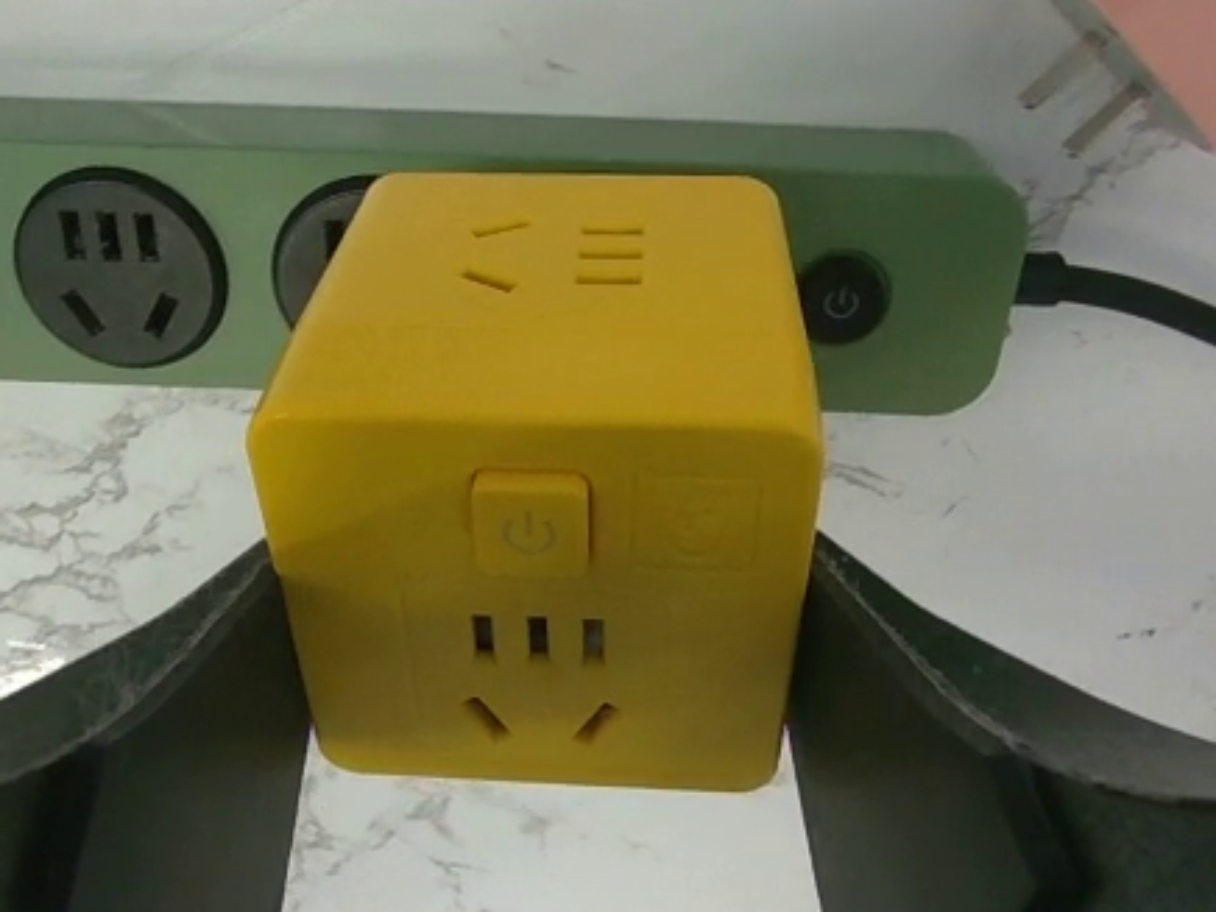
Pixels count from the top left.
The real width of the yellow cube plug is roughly 6 cm.
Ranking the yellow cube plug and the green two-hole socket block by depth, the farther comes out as the green two-hole socket block.
